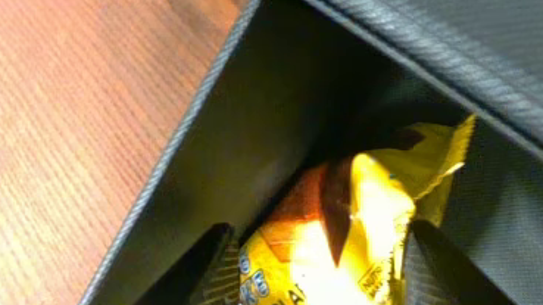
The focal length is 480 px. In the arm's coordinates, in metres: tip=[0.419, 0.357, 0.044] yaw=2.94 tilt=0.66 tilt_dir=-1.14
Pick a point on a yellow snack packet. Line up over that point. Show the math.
Yellow snack packet: at (324, 252)
Going straight down, the gripper lands at: (338, 245)
Offset right in the image ≈ -0.004 m
Offset up in the image ≈ -0.002 m
Image right, in the arm's axes = (cos(yaw), sin(yaw)) = (cos(2.94), sin(2.94)) = (-0.980, 0.200)
Image up, in the arm's axes = (-sin(yaw), cos(yaw)) = (-0.200, -0.980)
Move = offset right × image right + offset up × image up = -0.004 × (-0.980, 0.200) + (-0.002) × (-0.200, -0.980) = (0.004, 0.001) m
Target = tip + move = (0.419, 0.357) + (0.004, 0.001) = (0.423, 0.358) m
Length of the move = √(0.004² + 0.001²) = 0.004 m
Lined up to begin with (within 0.02 m)? 0.004 < 0.02, so yes
